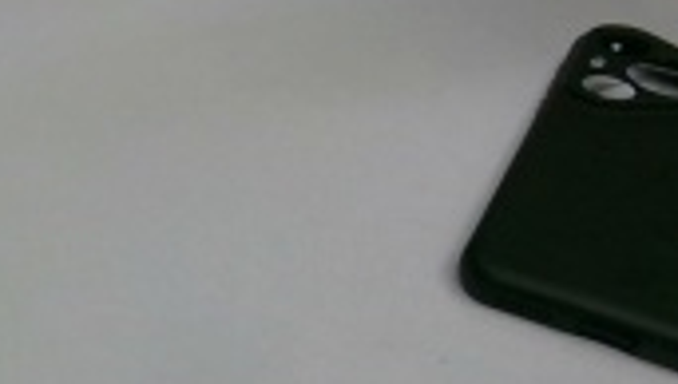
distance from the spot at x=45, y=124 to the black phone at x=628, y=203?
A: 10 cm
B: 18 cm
B

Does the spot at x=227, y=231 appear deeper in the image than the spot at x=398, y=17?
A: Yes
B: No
B

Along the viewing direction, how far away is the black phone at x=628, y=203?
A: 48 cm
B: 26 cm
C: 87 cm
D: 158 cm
B

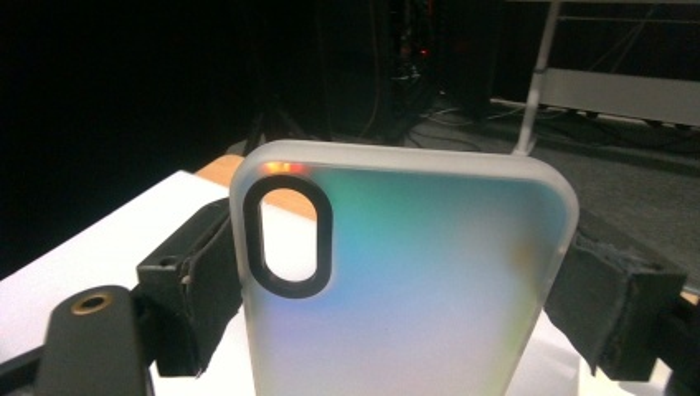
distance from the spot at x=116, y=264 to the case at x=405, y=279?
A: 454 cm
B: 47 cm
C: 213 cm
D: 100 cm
B

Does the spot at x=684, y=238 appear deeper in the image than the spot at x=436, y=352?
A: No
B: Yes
B

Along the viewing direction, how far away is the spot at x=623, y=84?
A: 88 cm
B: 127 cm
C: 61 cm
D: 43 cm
B

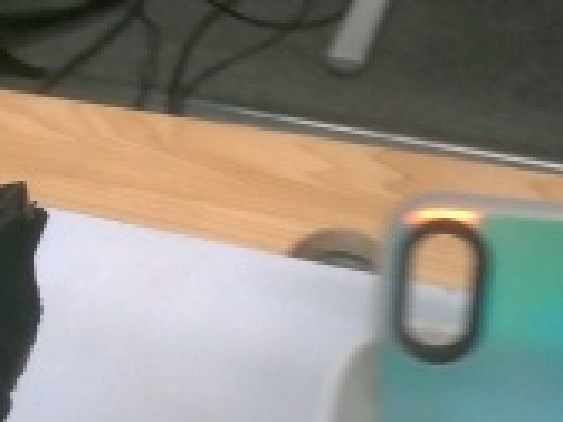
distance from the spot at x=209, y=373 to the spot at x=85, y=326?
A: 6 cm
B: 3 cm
A

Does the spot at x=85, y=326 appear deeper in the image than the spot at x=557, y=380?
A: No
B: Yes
B

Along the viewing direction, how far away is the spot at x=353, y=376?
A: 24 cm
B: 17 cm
B

